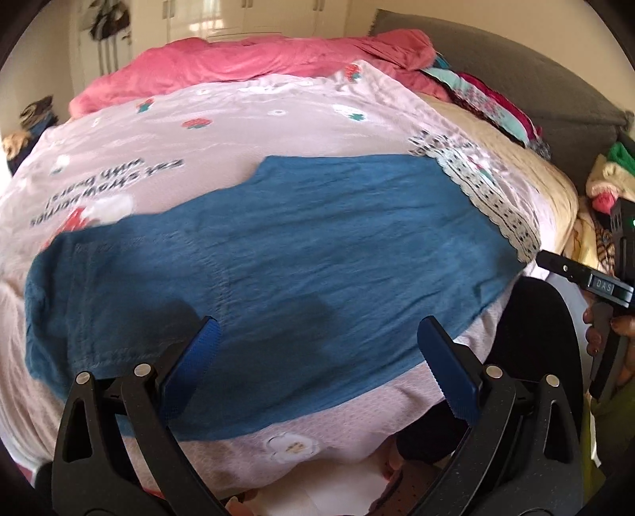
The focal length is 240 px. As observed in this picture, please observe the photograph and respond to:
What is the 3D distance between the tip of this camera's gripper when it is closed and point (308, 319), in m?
0.012

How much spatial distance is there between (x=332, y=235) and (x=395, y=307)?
0.071 meters

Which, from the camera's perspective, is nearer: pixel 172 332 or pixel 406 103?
pixel 172 332

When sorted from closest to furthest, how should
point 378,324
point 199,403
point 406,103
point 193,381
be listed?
point 193,381 < point 199,403 < point 378,324 < point 406,103

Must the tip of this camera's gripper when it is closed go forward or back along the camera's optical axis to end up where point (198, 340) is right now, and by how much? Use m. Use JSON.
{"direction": "back", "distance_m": 0.046}

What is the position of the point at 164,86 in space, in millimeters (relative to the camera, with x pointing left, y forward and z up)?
(480, 520, 522)

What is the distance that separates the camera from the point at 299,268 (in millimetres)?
162

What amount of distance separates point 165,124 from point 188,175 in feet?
0.711

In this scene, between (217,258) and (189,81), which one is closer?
(217,258)

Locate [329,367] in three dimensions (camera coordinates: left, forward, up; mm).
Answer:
(-7, 125, -64)

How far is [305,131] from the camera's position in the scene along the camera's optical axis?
0.351 metres

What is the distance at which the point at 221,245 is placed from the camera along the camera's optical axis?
0.162 metres

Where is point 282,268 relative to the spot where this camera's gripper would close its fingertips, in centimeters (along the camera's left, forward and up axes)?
(2.2, 2.9, 2.4)

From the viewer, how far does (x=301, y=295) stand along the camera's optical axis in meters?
0.150

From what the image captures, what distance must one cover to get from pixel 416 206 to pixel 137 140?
1.417 feet

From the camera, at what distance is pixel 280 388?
11.3 centimetres

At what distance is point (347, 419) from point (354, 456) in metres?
0.030

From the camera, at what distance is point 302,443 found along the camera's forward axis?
0.116m

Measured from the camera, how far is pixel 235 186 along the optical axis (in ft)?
0.684

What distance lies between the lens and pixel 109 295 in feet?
0.371

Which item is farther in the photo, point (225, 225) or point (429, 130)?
point (429, 130)

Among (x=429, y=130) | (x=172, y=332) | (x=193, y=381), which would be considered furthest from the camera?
(x=429, y=130)

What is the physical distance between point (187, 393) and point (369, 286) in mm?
127

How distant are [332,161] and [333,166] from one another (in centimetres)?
1.2

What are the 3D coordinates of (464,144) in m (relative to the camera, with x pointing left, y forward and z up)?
(-0.329, 0.434, 0.241)

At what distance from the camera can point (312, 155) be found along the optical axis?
0.991 ft

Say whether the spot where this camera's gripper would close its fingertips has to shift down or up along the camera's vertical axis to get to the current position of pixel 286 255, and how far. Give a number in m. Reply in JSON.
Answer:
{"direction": "up", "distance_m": 0.033}
